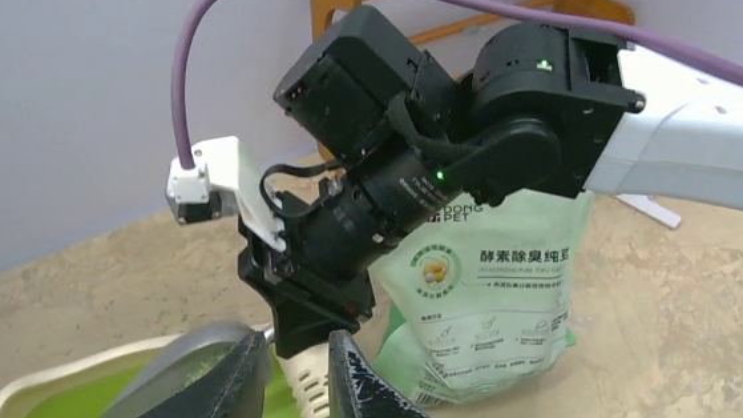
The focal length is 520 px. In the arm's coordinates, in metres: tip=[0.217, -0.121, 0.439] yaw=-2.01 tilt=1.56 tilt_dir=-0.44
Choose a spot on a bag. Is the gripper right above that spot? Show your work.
Bag: pixel (476, 282)
Spot straight below the gripper: below the image
Error right in the image ≈ 0.132 m
Error up in the image ≈ 0.204 m
Image right, in the arm's axes = (cos(yaw), sin(yaw)) = (cos(-2.01), sin(-2.01)) = (-0.425, -0.905)
Image up, in the arm's axes = (-sin(yaw), cos(yaw)) = (0.905, -0.425)
Move = error right * image right + error up * image up = 0.132 * (-0.425, -0.905) + 0.204 * (0.905, -0.425) = (0.129, -0.206) m
Goal = tip + move = (0.217, -0.121) + (0.129, -0.206) = (0.346, -0.327) m
Length of the move = sqrt(0.129^2 + (-0.206)^2) = 0.243 m
Lined up (within 0.02 m)? 0.243 >= 0.02, so no
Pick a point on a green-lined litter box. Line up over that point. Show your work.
Green-lined litter box: pixel (60, 401)
Spot straight below the gripper: below the image
Error right in the image ≈ -0.260 m
Error up in the image ≈ 0.141 m
Image right, in the arm's axes = (cos(yaw), sin(yaw)) = (cos(-2.01), sin(-2.01)) = (-0.425, -0.905)
Image up, in the arm's axes = (-sin(yaw), cos(yaw)) = (0.905, -0.425)
Move = error right * image right + error up * image up = -0.260 * (-0.425, -0.905) + 0.141 * (0.905, -0.425) = (0.238, 0.175) m
Goal = tip + move = (0.217, -0.121) + (0.238, 0.175) = (0.455, 0.054) m
Length of the move = sqrt(0.238^2 + 0.175^2) = 0.295 m
Lined up to begin with (within 0.02 m)? 0.295 >= 0.02, so no
